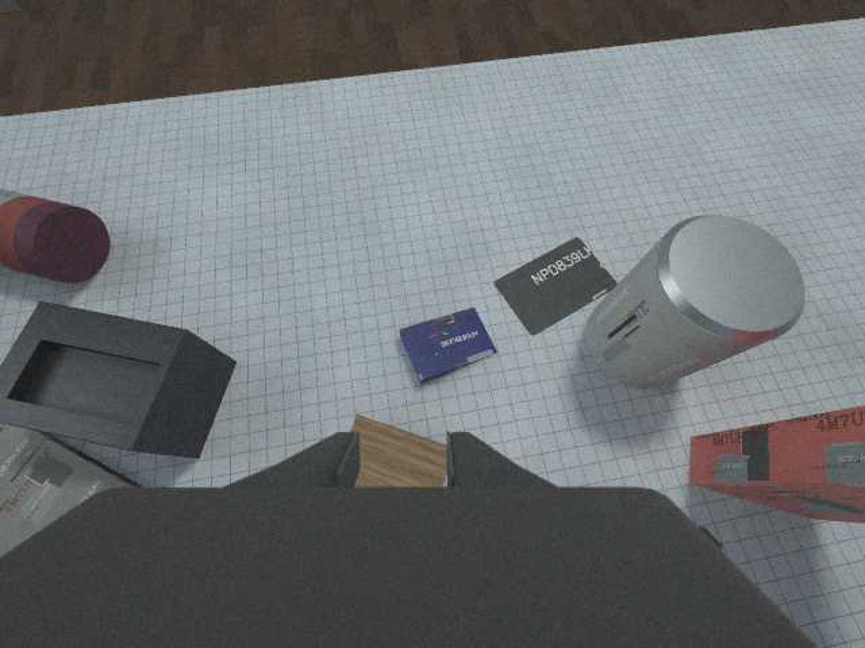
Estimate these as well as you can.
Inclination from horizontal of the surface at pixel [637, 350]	90°
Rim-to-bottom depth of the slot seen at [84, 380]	0.009 m
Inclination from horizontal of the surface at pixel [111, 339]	0°
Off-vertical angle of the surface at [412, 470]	90°
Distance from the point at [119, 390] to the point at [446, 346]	0.200 m
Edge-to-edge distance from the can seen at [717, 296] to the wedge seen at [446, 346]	0.066 m
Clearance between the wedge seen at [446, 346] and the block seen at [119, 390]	0.121 m
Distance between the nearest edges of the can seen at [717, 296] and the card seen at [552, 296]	0.006 m
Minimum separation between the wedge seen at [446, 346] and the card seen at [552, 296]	0.024 m
